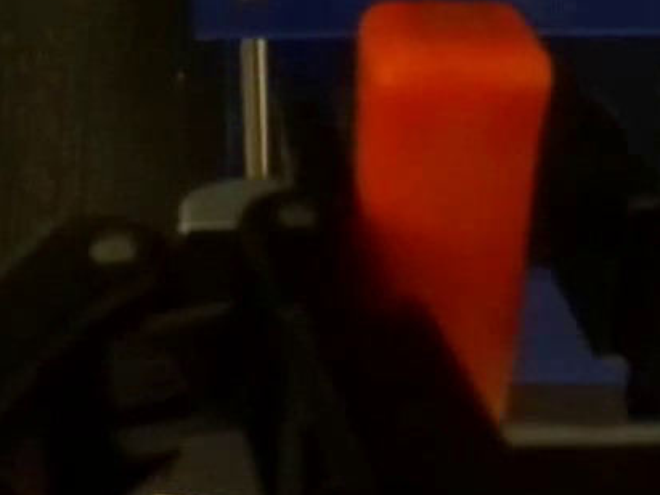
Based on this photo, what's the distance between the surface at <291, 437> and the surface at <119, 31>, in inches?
Approx. 7.1 in
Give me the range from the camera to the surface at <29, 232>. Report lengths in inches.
Approx. 11.4 in
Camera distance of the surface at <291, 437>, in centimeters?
Approx. 10.6 cm
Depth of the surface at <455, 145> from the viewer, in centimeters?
Approx. 13.6 cm
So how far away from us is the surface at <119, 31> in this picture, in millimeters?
Approx. 269 mm
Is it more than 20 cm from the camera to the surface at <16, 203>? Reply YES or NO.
YES
